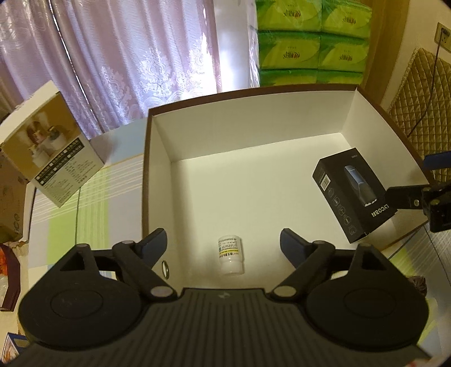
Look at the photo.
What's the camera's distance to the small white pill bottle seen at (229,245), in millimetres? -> It's 244 mm away.
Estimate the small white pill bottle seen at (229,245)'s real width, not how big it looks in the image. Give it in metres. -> I'd estimate 0.03 m.
